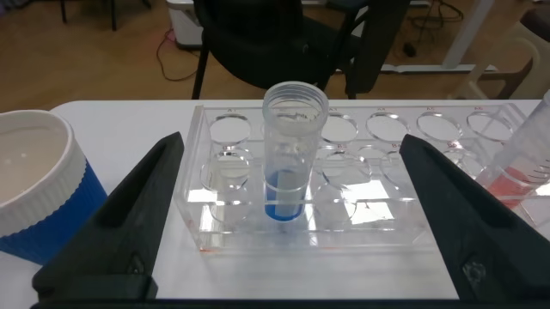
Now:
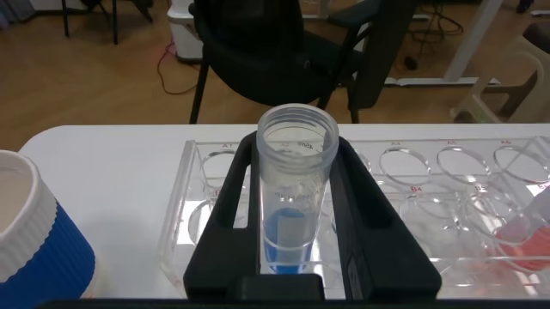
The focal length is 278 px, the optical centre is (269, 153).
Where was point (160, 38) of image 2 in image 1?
[158, 24]
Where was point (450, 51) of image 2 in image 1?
[449, 38]
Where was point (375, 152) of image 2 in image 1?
[362, 116]
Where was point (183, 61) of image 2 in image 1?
[182, 47]
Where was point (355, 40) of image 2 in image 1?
[353, 25]
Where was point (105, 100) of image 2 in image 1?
[105, 87]
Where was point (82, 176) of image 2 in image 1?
[98, 145]
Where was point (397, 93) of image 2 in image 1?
[395, 79]
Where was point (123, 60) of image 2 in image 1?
[122, 46]
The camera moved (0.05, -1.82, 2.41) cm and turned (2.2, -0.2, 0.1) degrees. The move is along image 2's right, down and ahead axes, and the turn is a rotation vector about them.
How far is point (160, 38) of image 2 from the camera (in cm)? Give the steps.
In image 1: (158, 24)
Lens distortion: small
Corrected for the turn = (158, 24) rotated by (-2.2, 0.2, -0.1) degrees = (161, 37)
Parallax in x = 161 − 160 = 1 px, too small to triangulate
Estimated depth ≈ 199.7 cm
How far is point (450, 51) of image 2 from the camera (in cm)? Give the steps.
In image 1: (449, 38)
Lens distortion: small
Corrected for the turn = (449, 38) rotated by (-2.2, 0.2, -0.1) degrees = (447, 50)
Parallax in x = 447 − 450 = -3 px, too small to triangulate
Estimated depth ≈ 185.7 cm
